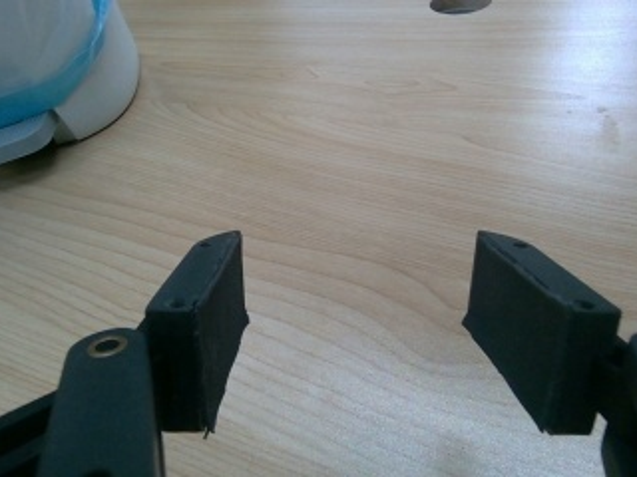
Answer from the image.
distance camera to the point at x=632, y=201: 194 mm
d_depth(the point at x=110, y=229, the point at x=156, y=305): 171 mm
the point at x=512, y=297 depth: 89 mm
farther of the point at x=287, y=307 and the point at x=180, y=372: The point at x=287, y=307
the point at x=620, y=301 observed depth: 164 mm
